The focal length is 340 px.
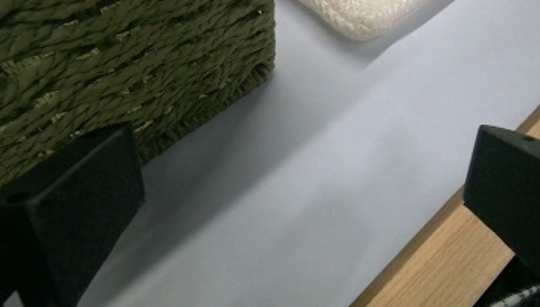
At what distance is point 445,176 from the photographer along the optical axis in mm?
132

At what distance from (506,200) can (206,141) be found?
0.106 metres

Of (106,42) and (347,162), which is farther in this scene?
(347,162)

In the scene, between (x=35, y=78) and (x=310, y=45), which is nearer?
(x=35, y=78)

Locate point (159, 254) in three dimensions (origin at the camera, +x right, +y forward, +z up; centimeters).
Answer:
(-3.9, 12.3, -3.6)

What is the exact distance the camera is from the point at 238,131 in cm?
14.3

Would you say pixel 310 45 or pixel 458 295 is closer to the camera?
pixel 458 295

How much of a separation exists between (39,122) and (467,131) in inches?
6.09

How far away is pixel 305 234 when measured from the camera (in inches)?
4.91

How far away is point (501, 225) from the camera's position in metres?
0.079

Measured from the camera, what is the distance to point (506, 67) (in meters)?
0.154

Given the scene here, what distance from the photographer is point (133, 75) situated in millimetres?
104

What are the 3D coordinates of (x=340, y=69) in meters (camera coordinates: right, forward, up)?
(0.033, 0.156, 0.039)

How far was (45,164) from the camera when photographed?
7.0 cm

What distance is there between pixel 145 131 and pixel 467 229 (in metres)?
0.133

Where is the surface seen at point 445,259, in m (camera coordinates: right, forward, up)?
(0.070, 0.132, -0.042)

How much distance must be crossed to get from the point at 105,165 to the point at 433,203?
0.372ft

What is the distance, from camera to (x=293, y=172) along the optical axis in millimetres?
135

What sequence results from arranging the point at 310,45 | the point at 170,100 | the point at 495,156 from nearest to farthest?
the point at 495,156
the point at 170,100
the point at 310,45

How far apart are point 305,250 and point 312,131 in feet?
0.160

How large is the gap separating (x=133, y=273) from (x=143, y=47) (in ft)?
0.252

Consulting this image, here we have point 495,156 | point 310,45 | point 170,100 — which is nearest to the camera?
point 495,156

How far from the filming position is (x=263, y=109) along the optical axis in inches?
5.81
